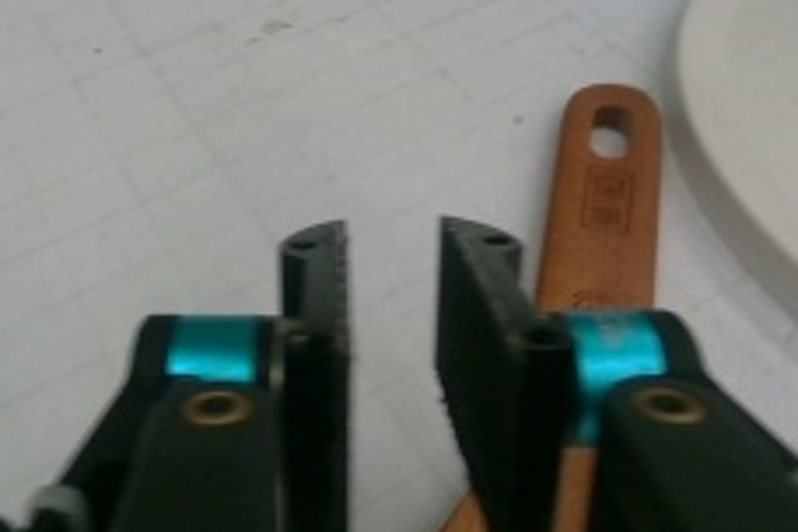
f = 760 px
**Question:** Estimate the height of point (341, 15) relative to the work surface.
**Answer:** 0.0cm

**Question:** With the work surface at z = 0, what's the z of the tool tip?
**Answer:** 5.1cm

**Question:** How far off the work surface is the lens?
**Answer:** 14.4cm

